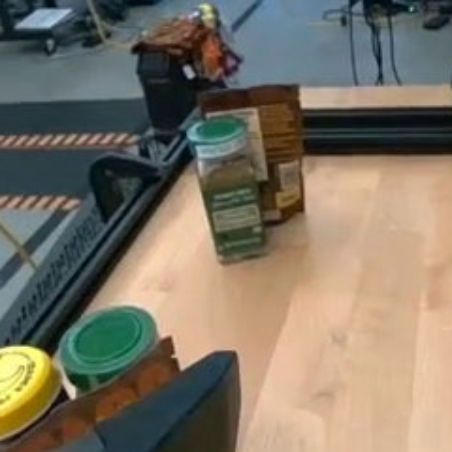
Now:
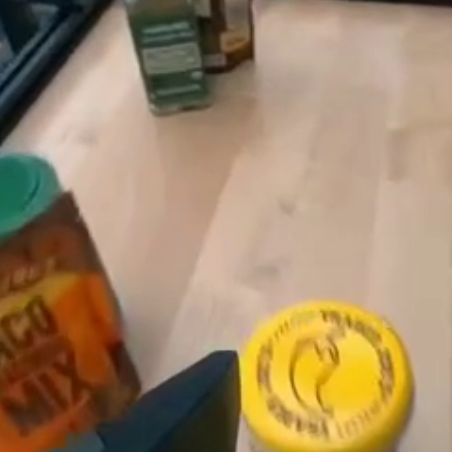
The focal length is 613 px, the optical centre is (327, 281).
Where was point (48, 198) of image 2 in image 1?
[149, 341]
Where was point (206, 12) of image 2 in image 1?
[264, 177]
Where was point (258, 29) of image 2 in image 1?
[307, 186]
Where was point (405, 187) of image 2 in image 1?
[442, 315]
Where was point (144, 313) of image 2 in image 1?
hidden
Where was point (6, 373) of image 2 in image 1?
out of view
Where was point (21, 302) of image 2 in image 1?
hidden
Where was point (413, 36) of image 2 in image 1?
[442, 182]
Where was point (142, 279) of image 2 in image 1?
hidden
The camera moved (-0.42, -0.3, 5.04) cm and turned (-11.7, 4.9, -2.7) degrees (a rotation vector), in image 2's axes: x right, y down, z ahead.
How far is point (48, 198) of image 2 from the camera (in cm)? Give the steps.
Match in image 1: (149, 341)
Lens distortion: small
Corrected for the turn = (149, 341) rotated by (11.7, -4.9, 2.7) degrees = (90, 205)
Shift in x = 90 − 48 = 42 px
Pixels from centre = 90 − 327 = -237 px
Depth = (focal length × move right − pixels from centre × move ahead) / shift = (613 × (-0.42) − (-237) × 5.04) / 42 = (-257.46 − (-1194.48)) / 42 = 937.02 / 42 = 22.3 cm
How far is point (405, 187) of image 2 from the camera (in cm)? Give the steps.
Match in image 1: (442, 315)
Lens distortion: small
Corrected for the turn = (442, 315) rotated by (11.7, -4.9, 2.7) degrees = (390, 194)
Shift in x = 390 − 405 = -15 px
Pixels from centre = 390 − 327 = 63 px
Depth = (focal length × move right − pixels from centre × move ahead) / shift = (613 × (-0.42) − 63 × 5.04) / (-15) = (-257.46 − 317.52) / (-15) = -574.98 / (-15) = 38.3 cm
